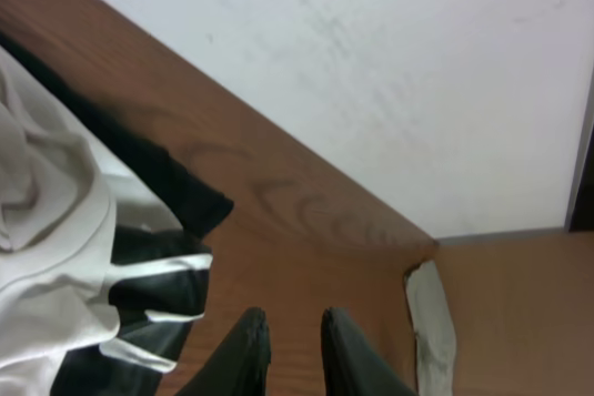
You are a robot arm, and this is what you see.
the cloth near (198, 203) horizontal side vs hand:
left
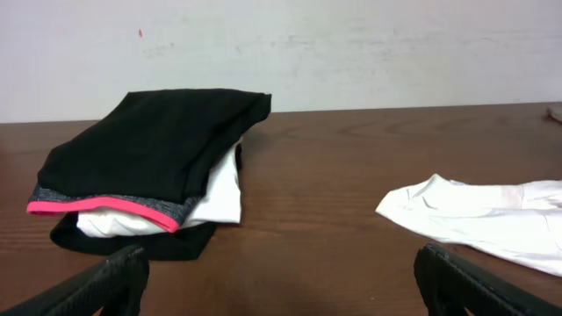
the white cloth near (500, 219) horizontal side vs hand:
right
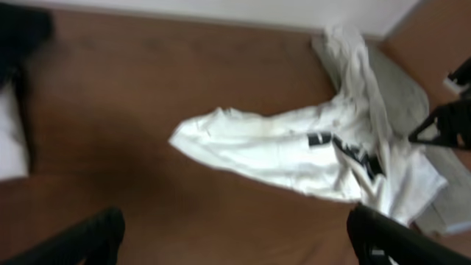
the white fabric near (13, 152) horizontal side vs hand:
left
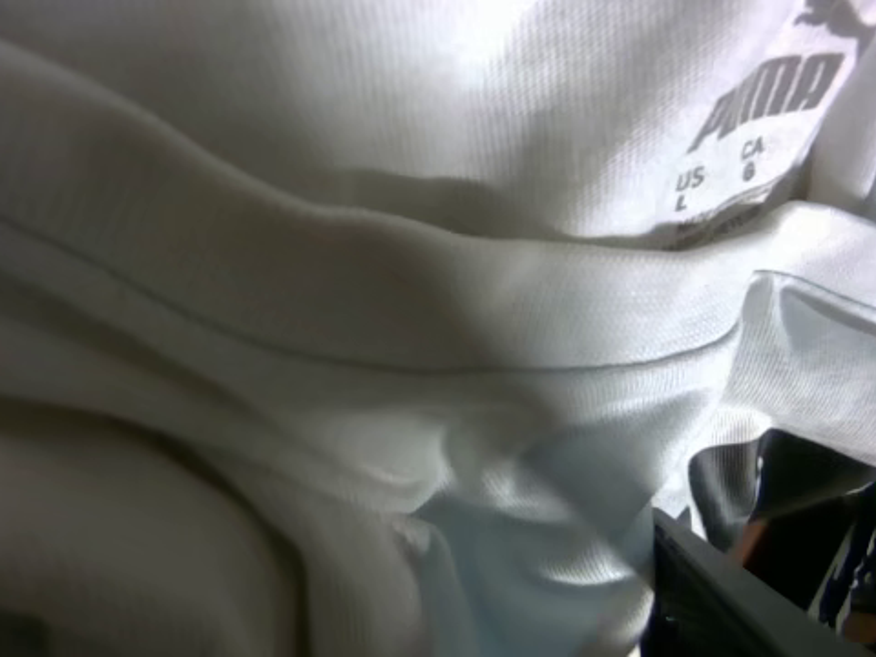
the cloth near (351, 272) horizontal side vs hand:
left
